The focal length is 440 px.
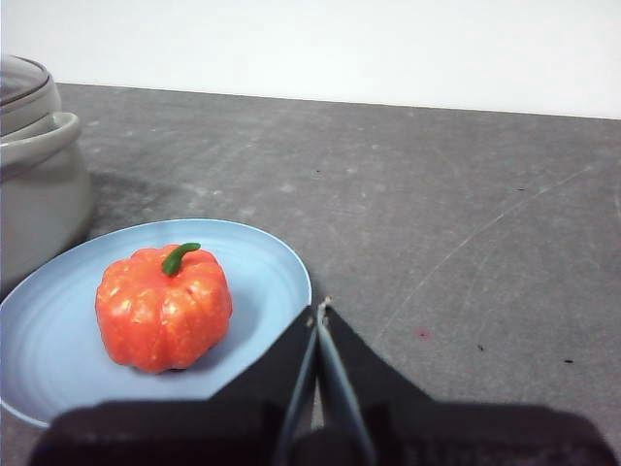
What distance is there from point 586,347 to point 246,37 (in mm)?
668

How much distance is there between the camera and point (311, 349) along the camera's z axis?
105mm

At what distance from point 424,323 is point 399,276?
5.3cm

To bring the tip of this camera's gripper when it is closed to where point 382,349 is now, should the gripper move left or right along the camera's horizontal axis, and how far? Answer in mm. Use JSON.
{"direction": "right", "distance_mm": 42}

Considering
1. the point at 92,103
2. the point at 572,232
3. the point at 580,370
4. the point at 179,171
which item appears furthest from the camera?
the point at 92,103

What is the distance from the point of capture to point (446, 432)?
53 mm

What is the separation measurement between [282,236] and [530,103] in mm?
514

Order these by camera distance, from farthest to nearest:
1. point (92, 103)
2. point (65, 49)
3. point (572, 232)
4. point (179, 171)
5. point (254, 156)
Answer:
1. point (65, 49)
2. point (92, 103)
3. point (254, 156)
4. point (179, 171)
5. point (572, 232)

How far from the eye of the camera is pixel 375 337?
294 millimetres

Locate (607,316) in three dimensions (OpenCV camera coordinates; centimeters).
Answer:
(20.3, 6.0, 30.8)

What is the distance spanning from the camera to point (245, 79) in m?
0.771

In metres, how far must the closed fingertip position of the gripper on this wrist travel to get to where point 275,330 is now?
0.168

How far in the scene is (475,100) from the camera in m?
0.709

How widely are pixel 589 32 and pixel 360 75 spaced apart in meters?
0.333

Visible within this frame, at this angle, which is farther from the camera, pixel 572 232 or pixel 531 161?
pixel 531 161

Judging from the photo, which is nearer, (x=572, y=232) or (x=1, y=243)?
(x=1, y=243)

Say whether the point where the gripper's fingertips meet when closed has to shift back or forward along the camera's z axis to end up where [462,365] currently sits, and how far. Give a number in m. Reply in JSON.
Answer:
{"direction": "forward", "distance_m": 0.140}

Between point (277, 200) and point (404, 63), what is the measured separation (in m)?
0.387

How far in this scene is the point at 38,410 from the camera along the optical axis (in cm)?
23.7

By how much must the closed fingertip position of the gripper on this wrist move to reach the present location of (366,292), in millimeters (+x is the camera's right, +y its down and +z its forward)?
(36, 20, 197)

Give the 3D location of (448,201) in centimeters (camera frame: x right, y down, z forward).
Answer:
(13.4, -3.1, 45.0)

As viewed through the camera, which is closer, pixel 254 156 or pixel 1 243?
pixel 1 243

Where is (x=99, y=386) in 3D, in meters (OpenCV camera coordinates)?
(-0.128, 0.091, 0.257)

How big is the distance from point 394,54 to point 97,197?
0.492m

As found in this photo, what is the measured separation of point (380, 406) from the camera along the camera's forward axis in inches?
2.51

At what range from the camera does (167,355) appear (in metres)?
0.244

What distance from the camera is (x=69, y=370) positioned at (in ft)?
0.872
